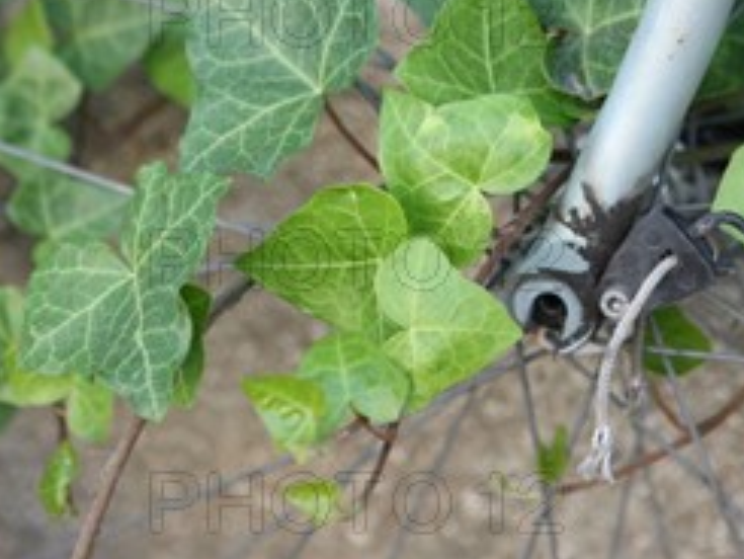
Width-wise, the green leaf near 126,293 comes in at 4.7cm.
